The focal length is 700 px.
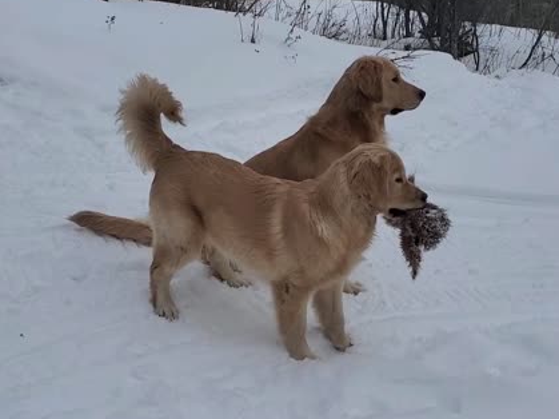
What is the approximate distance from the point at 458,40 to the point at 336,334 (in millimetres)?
9840

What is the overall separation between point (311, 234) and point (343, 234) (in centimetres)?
18

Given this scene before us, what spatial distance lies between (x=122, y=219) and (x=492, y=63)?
9.30m

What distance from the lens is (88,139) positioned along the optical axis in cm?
681

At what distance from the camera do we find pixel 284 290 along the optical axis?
3950 mm

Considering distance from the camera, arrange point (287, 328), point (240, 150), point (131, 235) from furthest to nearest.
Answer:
point (240, 150) > point (131, 235) > point (287, 328)

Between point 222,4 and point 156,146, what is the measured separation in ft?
25.9

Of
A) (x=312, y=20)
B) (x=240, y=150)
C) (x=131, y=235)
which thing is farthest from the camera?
(x=312, y=20)

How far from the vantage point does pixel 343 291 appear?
4.81 m

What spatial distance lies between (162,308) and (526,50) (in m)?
11.1

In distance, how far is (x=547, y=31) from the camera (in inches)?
530

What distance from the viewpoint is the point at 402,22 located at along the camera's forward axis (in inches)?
559

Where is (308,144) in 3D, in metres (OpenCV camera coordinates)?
(0.21, -0.46, 5.03)

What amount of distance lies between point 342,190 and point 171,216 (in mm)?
1066

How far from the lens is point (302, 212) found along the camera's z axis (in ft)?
12.8

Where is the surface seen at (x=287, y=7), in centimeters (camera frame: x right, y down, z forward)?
(16, -410, 1419)

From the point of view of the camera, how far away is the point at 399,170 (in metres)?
3.75

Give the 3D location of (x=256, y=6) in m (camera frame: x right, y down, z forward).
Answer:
(-0.42, -3.78, 13.00)

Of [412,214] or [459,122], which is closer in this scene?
[412,214]

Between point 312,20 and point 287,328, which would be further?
point 312,20

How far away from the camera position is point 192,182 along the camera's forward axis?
4.15 metres

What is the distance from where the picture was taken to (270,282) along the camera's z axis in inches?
159

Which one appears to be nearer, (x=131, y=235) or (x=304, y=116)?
(x=131, y=235)
